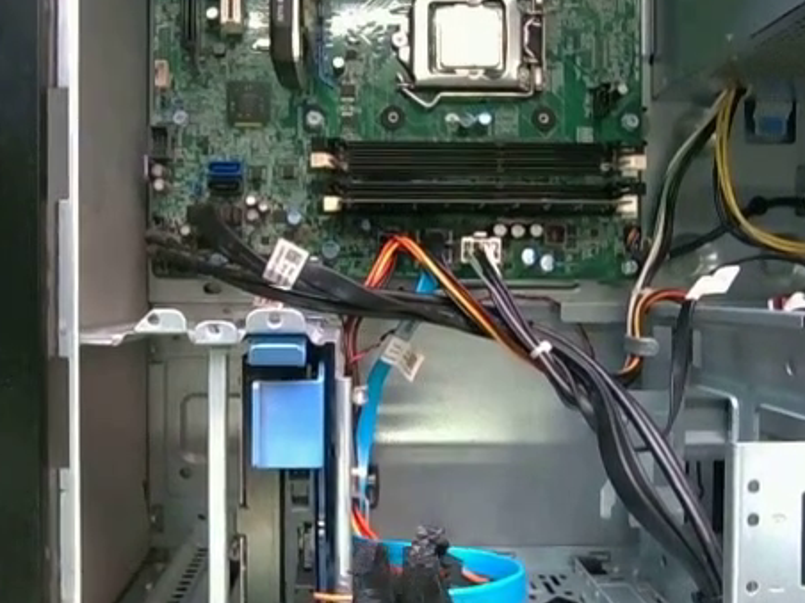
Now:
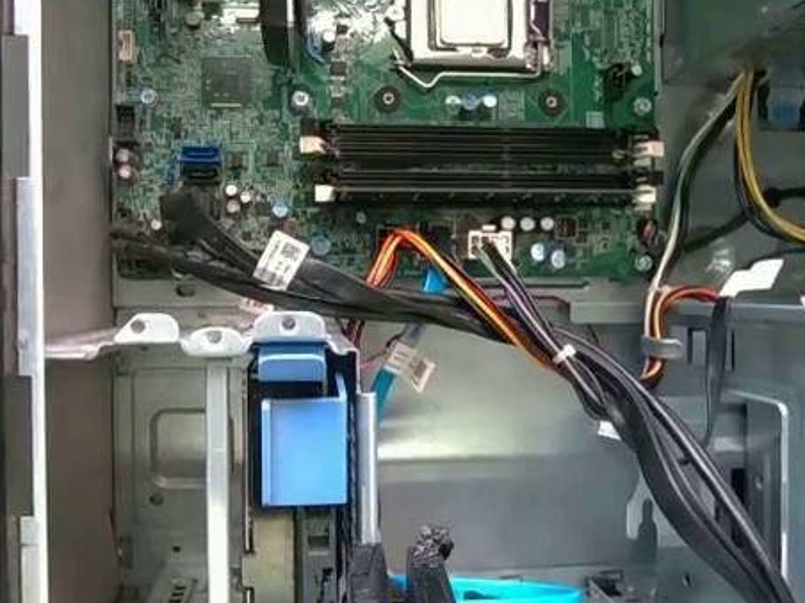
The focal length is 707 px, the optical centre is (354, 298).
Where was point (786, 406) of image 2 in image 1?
[737, 400]
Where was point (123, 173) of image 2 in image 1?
[157, 186]
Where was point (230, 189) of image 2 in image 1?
[250, 199]
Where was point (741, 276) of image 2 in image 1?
[705, 281]
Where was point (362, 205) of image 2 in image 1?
[368, 213]
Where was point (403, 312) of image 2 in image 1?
[394, 310]
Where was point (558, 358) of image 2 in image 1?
[534, 353]
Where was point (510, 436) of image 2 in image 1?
[503, 425]
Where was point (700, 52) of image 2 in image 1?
[682, 72]
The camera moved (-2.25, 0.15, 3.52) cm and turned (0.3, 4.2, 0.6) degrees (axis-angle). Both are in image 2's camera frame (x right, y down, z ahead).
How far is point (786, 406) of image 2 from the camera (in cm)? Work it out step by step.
Match in image 1: (737, 400)
Lens distortion: small
Corrected for the turn = (737, 400) rotated by (-0.3, -4.2, -0.6) degrees = (674, 396)
Shift in x = 674 - 786 = -112 px
Pixels from centre = 674 - 354 = 320 px
Depth = (focal length * move right - pixels from centre * move ahead) / shift = (707 * (-2.25) - 320 * 3.52) / (-112) = (-1590.75 - 1126.4) / (-112) = -2717.15 / (-112) = 24.3 cm
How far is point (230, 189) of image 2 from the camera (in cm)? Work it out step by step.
Match in image 1: (250, 199)
Lens distortion: small
Corrected for the turn = (250, 199) rotated by (-0.3, -4.2, -0.6) degrees = (195, 203)
Shift in x = 195 - 230 = -35 px
Pixels from centre = 195 - 354 = -159 px
Depth = (focal length * move right - pixels from centre * move ahead) / shift = (707 * (-2.25) - (-159) * 3.52) / (-35) = (-1590.75 - (-559.68)) / (-35) = -1031.07 / (-35) = 29.5 cm
